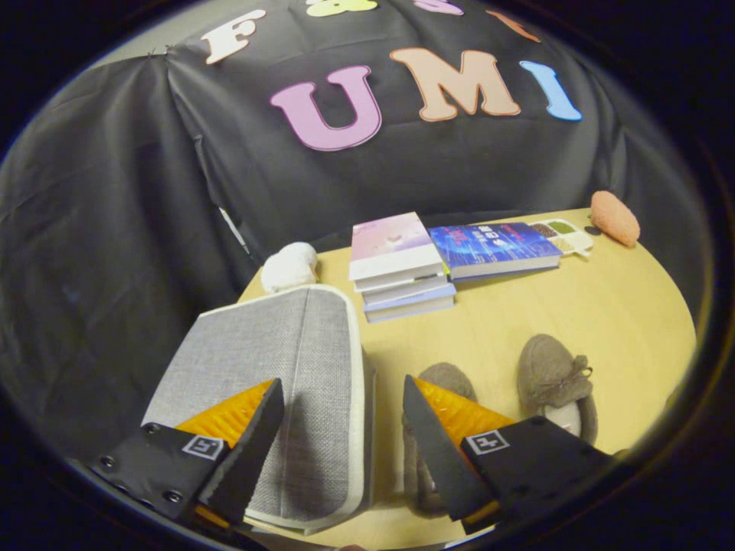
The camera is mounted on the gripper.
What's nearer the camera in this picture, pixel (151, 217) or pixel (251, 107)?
Pixel (151, 217)

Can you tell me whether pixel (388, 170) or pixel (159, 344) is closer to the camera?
Pixel (159, 344)

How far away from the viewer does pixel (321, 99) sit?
Roughly 0.570 m

